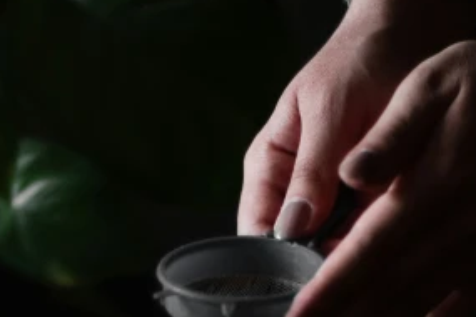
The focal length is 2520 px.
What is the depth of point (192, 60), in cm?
157.5
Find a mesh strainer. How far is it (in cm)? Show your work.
Position in the image: (244, 279)
Edges: (169, 314), (358, 202)
Size in pixels = √((358 − 169)² + (314 − 202)²) = 220 px
Actual size ≈ 9.3 cm
Depth = focal length × actual size ÷ size in pixels = 2520 × 9.3 ÷ 220 = 106.5 cm
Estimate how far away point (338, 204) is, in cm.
111.3
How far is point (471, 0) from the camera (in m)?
1.168
